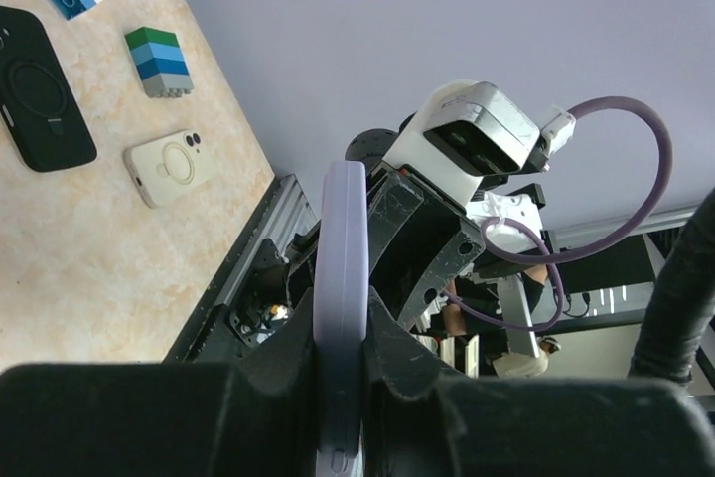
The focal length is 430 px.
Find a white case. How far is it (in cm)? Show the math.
Location: (170, 164)
Opposite edges: (157, 139), (184, 193)
Apparent size = √((184 − 157)² + (193 − 139)²) = 60 px
Real size ≈ 7.5 cm
Distance from the camera = focal length × real size ÷ apparent size = 430 × 7.5 ÷ 60 = 53.8 cm
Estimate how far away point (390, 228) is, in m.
0.23
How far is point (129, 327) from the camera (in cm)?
45.7
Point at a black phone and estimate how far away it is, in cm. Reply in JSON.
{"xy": [3, 32], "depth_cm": 38.3}
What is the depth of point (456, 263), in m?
0.24
